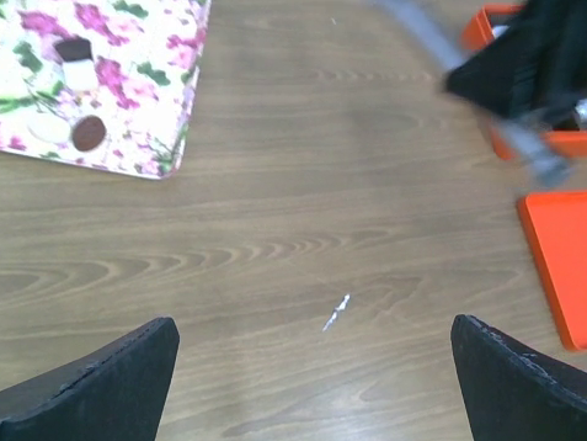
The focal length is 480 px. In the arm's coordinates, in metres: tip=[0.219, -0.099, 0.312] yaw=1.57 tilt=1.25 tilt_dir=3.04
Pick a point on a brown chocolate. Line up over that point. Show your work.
Brown chocolate: pixel (90, 129)
Spot straight below the gripper: (217, 404)
Gap right in the image ~ -0.139 m
Gap up in the image ~ 0.251 m
Image right, in the arm's axes = (cos(yaw), sin(yaw)) = (cos(1.57), sin(1.57)) = (0.001, 1.000)
Image up, in the arm's axes = (-sin(yaw), cos(yaw)) = (-1.000, 0.001)
Move = gap right * image right + gap up * image up = -0.139 * (0.001, 1.000) + 0.251 * (-1.000, 0.001) = (-0.251, -0.139) m
New position = tip + move = (0.219, -0.099) + (-0.251, -0.139) = (-0.032, -0.238) m
Length of the move = sqrt((-0.251)**2 + (-0.139)**2) = 0.287 m
Lined up before the move (within 0.02 m)? 0.287 >= 0.02, so no
